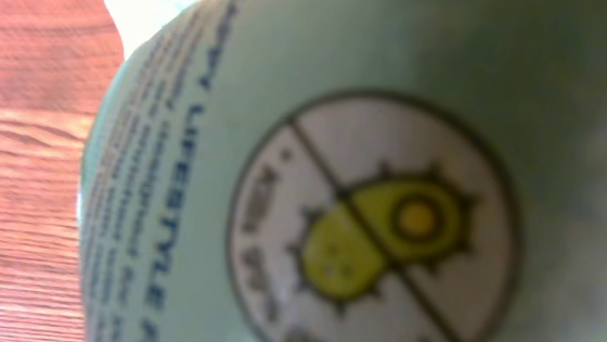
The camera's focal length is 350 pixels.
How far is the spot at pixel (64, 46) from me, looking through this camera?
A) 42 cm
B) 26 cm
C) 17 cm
C)

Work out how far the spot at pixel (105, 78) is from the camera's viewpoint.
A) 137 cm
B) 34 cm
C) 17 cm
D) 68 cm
C)

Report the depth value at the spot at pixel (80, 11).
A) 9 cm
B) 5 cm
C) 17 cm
C)

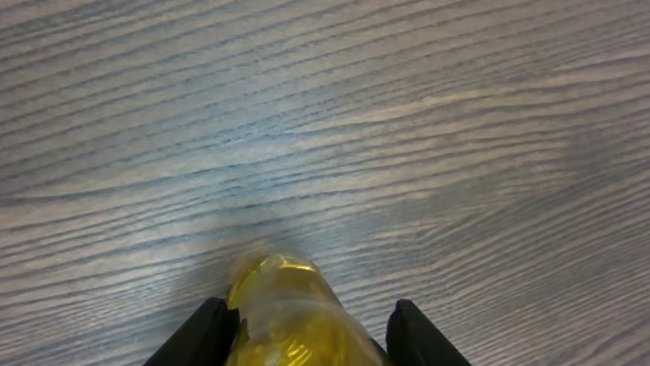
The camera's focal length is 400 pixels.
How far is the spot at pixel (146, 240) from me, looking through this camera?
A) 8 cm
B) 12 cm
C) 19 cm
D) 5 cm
C)

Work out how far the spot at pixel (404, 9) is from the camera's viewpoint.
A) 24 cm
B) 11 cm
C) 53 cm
A)

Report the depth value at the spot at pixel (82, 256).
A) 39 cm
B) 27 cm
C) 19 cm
C)

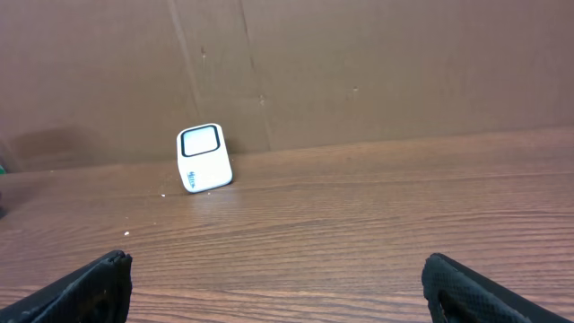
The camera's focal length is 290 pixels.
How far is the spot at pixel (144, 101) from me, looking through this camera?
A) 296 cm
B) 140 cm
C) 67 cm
C)

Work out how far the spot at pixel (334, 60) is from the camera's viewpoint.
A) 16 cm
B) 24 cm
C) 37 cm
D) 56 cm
D)

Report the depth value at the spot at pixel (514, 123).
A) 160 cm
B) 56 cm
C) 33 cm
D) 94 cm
B)

